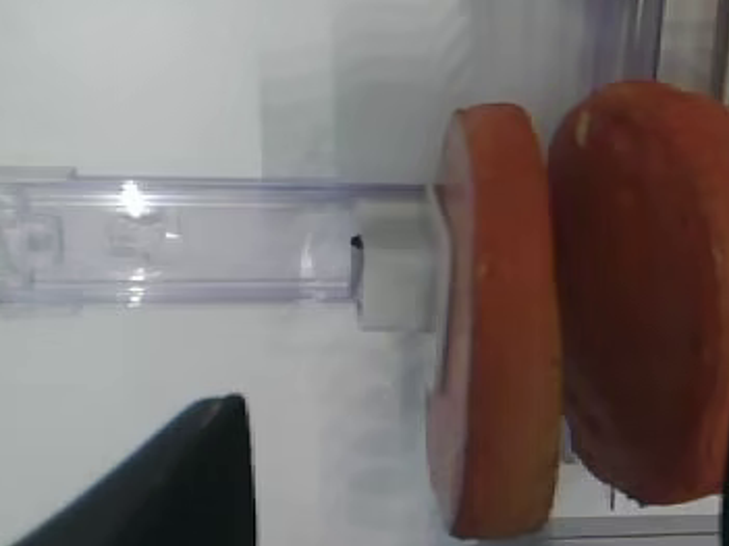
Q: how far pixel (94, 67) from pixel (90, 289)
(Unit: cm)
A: 5.9 cm.
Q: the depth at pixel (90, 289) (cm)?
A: 28.0 cm.
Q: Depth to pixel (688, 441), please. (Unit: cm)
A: 20.0 cm.
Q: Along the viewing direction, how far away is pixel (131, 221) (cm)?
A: 27.4 cm.
